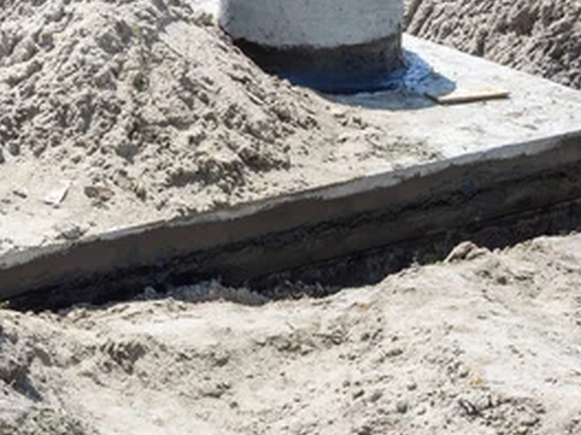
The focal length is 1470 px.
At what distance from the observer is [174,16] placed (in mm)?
7098

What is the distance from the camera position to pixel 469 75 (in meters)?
7.96

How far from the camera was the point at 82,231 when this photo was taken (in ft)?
19.6

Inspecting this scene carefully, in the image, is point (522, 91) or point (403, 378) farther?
point (522, 91)

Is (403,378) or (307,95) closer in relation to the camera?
(403,378)

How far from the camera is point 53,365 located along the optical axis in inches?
204

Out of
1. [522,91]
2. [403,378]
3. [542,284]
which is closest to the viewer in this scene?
[403,378]

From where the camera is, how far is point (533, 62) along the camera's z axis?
897 centimetres

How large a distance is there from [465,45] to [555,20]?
0.64 metres

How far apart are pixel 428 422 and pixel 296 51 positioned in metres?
3.19

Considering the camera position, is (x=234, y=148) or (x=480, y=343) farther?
(x=234, y=148)

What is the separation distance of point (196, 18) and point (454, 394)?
3167 mm

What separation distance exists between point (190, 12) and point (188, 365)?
2.47 metres

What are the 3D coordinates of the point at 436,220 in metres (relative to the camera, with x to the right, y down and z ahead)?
(0.69, 0.02, 6.97)

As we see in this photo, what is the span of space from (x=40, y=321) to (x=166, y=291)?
0.83 m

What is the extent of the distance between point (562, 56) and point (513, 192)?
6.39 feet

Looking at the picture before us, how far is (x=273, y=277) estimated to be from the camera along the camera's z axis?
6.55 meters

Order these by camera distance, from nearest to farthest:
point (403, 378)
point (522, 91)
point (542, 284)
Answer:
1. point (403, 378)
2. point (542, 284)
3. point (522, 91)

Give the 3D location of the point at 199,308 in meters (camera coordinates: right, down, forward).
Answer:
(-0.37, 0.37, 6.00)

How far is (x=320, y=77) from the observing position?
300 inches

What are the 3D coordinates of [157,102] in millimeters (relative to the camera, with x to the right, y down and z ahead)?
(-593, -515, 6526)

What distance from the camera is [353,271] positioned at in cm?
677

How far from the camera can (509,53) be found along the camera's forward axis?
9142 mm
